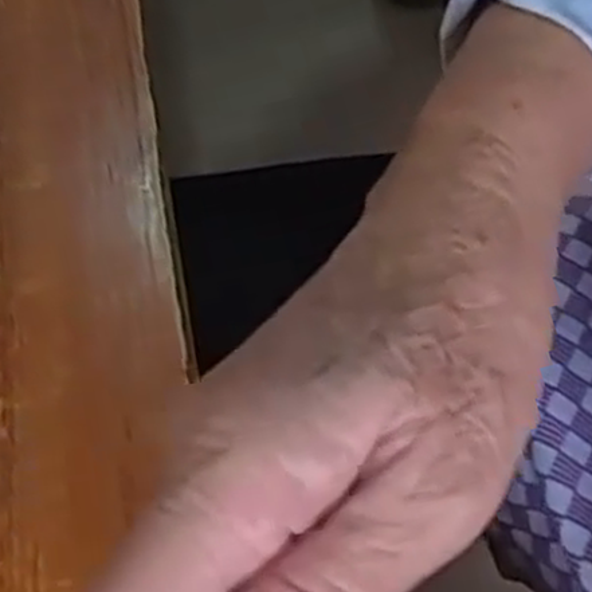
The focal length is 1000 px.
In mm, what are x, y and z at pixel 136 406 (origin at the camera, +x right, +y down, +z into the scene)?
(-45, 31, 287)

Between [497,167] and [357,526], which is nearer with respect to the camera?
[357,526]

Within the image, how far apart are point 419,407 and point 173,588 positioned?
0.053 metres

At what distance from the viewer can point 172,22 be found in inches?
57.50

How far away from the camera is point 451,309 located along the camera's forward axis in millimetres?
199

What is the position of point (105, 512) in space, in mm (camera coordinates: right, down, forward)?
(-51, 57, 273)

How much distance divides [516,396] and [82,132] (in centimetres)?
19.9

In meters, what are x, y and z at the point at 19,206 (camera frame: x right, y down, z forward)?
(-0.090, -0.029, 0.321)

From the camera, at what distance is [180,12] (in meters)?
1.467

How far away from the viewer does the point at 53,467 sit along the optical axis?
0.280 meters

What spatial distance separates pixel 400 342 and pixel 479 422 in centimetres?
2.1

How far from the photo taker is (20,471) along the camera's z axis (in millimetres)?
279

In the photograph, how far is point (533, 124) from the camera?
22.9 centimetres

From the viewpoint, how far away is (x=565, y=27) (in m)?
0.247

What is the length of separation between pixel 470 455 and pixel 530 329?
1.21 inches

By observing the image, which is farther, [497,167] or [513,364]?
[497,167]

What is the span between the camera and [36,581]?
0.264 metres

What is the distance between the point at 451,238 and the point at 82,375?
5.12 inches

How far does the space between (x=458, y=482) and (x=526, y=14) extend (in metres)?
0.125

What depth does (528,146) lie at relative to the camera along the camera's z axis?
0.741 feet
